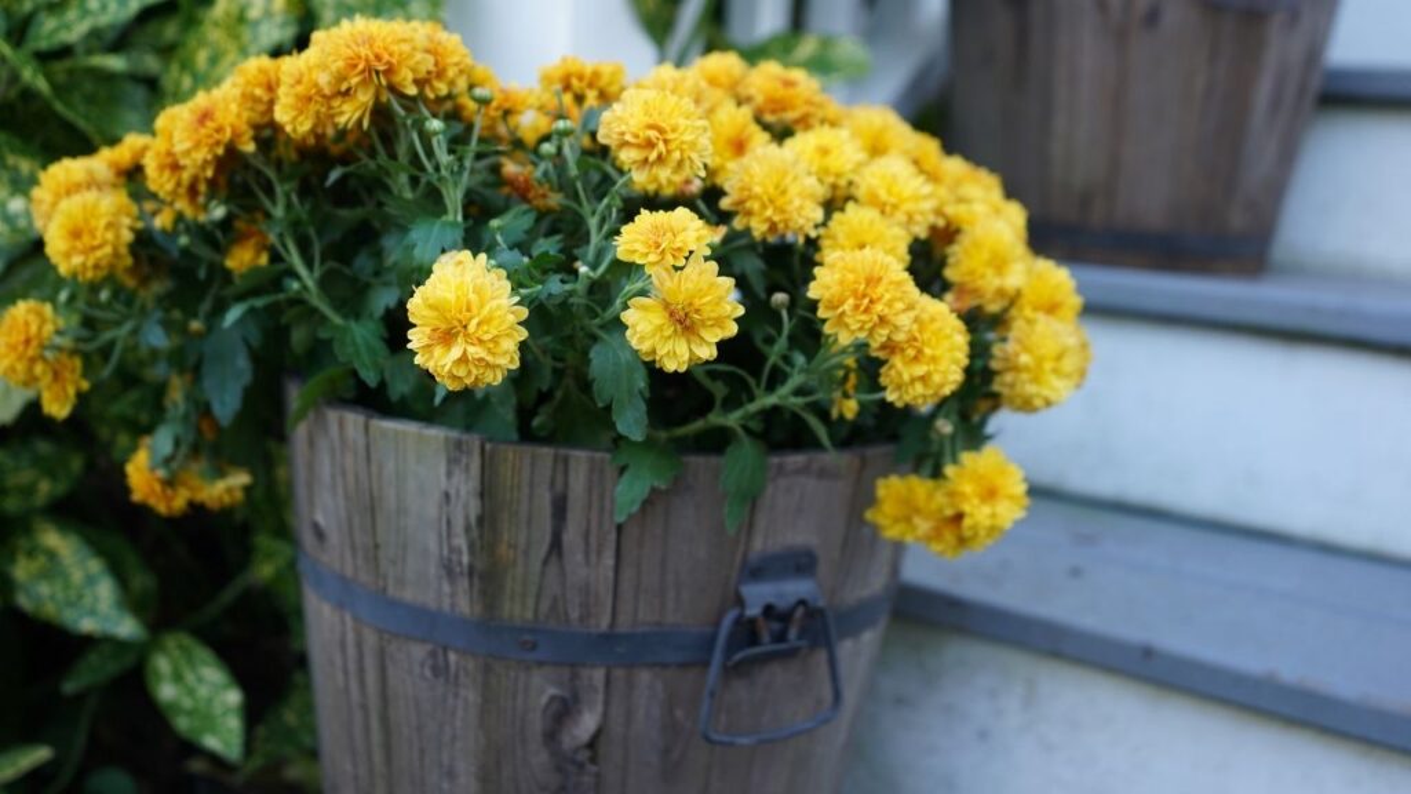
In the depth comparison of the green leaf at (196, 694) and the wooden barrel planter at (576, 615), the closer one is the wooden barrel planter.
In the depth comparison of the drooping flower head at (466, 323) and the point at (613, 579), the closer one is the drooping flower head at (466, 323).
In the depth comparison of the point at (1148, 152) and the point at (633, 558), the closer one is the point at (633, 558).
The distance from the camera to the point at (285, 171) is 83.0 cm.
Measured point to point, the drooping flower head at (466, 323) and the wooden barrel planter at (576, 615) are 18.8 cm apart.
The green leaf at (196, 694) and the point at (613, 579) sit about 38.5 cm from each other.
